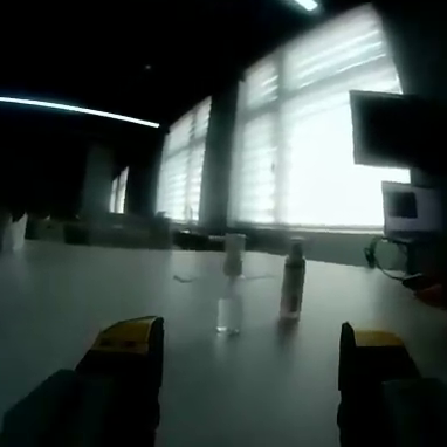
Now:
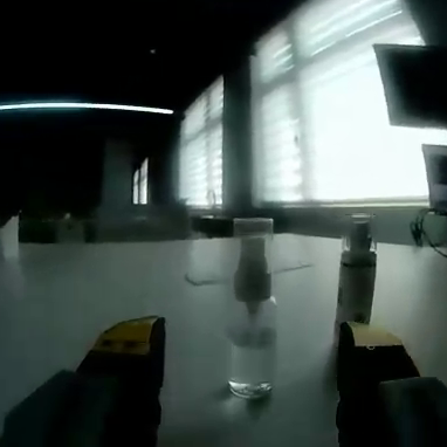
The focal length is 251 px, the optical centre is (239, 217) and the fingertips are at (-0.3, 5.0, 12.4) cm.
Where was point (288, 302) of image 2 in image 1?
[256, 304]
